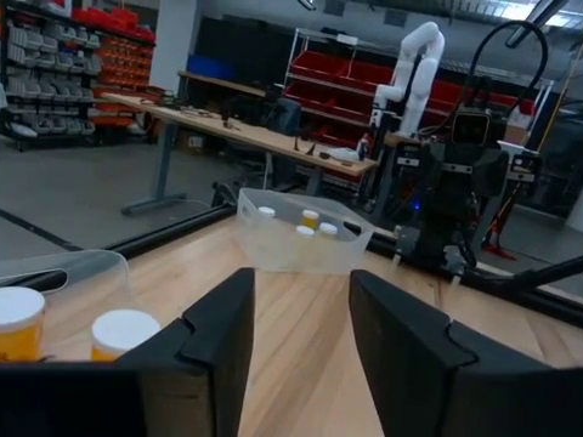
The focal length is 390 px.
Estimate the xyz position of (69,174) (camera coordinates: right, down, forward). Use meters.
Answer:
(-1.863, -0.373, 3.199)

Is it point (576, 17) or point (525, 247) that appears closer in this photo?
point (525, 247)

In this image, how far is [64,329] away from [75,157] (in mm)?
3879

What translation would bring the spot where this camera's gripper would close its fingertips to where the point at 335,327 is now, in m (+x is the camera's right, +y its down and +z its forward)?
(0.048, 0.109, 0.359)

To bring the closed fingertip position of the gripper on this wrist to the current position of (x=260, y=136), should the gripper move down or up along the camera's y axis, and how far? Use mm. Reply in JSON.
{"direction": "up", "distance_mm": 535}

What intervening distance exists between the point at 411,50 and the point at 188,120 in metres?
1.369

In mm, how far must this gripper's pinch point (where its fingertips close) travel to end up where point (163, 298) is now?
359

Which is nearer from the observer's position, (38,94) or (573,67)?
(38,94)

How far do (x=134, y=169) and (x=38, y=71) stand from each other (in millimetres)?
1234

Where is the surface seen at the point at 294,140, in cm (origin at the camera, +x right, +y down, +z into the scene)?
(1.7, -51.6, 260.7)

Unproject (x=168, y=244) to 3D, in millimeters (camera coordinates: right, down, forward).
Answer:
(-179, 38, 561)

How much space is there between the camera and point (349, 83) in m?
3.799

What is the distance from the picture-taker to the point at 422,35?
2.115m

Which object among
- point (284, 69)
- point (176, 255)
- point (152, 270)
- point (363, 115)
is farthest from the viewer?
point (284, 69)

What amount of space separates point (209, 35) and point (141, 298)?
5.198m

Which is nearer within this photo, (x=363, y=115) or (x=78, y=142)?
(x=363, y=115)

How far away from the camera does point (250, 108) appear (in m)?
3.358

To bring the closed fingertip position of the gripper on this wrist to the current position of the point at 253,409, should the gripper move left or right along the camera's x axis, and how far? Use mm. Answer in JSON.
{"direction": "left", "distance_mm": 36}

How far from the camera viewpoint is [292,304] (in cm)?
49.5

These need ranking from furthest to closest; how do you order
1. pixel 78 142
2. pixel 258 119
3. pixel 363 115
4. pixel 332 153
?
pixel 78 142 > pixel 363 115 > pixel 258 119 > pixel 332 153

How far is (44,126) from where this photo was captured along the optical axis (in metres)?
3.626

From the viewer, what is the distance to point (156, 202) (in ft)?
9.612

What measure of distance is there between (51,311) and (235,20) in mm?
5219

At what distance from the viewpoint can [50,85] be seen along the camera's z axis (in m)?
3.647

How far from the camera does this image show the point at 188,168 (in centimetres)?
411.6

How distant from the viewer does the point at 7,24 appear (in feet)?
10.588

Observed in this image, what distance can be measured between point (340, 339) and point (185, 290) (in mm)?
188
